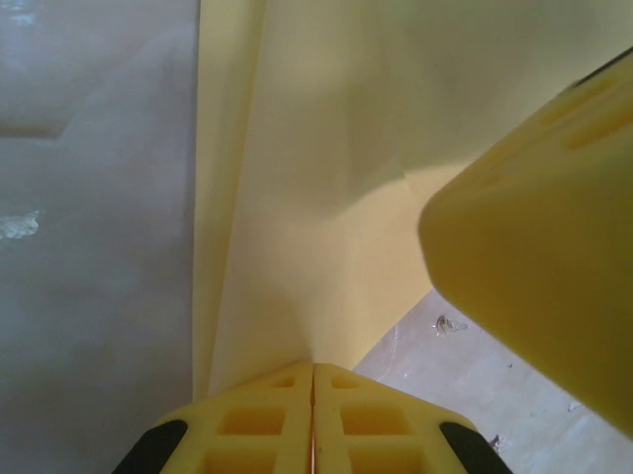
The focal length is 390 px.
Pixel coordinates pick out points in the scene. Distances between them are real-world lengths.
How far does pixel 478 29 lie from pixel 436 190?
0.143ft

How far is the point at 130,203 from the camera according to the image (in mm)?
72

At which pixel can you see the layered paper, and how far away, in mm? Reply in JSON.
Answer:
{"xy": [297, 178], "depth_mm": 86}

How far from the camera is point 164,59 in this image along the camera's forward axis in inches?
2.81

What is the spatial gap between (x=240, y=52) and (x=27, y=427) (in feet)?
0.267

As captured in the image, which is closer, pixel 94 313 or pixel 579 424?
pixel 94 313

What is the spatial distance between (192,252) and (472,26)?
0.297 ft

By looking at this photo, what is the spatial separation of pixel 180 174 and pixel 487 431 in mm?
123

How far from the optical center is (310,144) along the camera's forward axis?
0.281 feet

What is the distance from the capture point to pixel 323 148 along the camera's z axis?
0.087 m

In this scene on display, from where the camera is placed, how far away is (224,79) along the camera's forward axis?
3.00 inches

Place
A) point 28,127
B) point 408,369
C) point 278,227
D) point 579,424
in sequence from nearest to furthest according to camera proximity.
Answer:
point 28,127 < point 278,227 < point 408,369 < point 579,424

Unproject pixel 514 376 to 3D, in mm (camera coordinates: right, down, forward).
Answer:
(68, 45, 128)

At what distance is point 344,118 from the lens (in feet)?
0.290

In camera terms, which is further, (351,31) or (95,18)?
(351,31)

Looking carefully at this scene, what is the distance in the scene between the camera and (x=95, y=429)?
76 millimetres

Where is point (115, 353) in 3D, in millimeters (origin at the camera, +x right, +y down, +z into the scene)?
(-38, 22, 75)

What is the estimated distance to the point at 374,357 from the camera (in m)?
0.102
